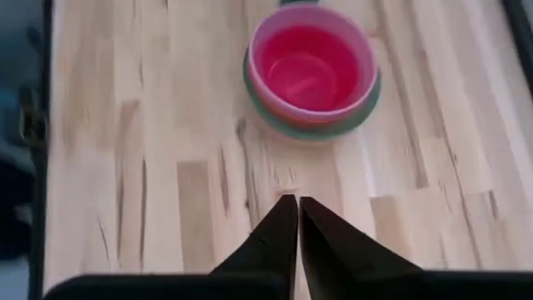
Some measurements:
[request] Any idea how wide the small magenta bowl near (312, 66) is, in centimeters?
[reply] Around 14.9 centimeters across.
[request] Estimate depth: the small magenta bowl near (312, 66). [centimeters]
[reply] It's roughly 41.8 centimeters from the lens.
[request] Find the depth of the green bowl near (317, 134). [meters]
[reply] The depth is 0.359 meters.
